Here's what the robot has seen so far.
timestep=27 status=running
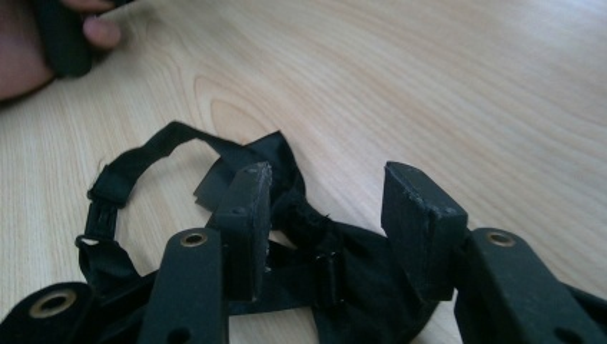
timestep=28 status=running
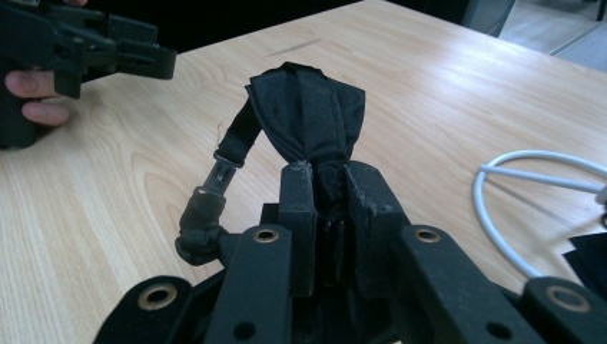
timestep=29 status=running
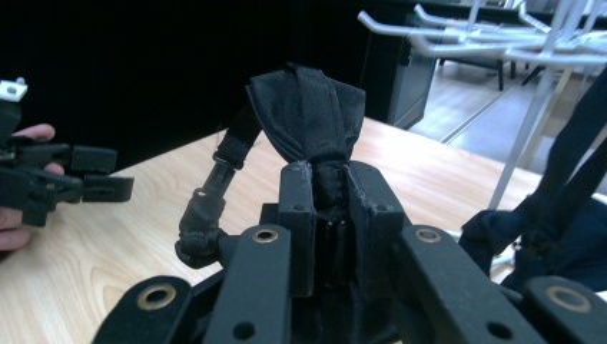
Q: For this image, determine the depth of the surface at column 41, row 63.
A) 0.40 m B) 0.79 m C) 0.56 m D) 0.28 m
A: B)
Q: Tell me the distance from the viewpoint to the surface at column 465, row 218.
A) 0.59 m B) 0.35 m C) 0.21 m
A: B)
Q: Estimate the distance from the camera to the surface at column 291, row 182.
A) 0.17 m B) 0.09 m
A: B)
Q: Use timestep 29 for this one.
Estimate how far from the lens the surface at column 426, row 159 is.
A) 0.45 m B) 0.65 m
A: A)
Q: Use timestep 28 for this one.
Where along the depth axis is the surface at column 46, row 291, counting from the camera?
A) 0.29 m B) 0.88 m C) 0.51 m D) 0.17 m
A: D)
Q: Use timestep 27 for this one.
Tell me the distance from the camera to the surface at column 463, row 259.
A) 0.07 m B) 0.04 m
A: A)
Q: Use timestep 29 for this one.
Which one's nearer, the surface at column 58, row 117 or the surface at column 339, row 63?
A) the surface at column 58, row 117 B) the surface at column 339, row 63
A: A)
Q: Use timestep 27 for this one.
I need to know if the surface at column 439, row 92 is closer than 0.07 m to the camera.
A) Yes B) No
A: B)
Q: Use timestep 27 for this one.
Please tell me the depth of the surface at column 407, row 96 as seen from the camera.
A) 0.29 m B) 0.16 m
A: B)
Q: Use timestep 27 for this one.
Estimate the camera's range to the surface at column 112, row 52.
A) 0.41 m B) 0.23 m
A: B)
